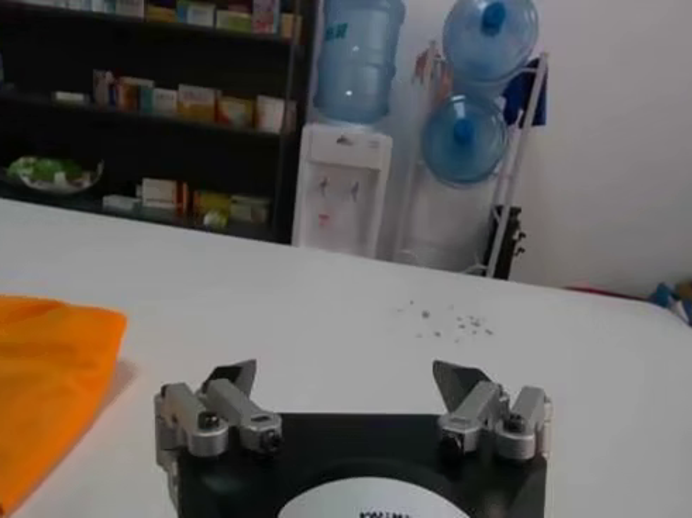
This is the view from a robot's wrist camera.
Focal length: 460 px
Which is closer to where the photo was taken from, the surface at (169, 300) or the surface at (128, 96)?
=> surface at (169, 300)
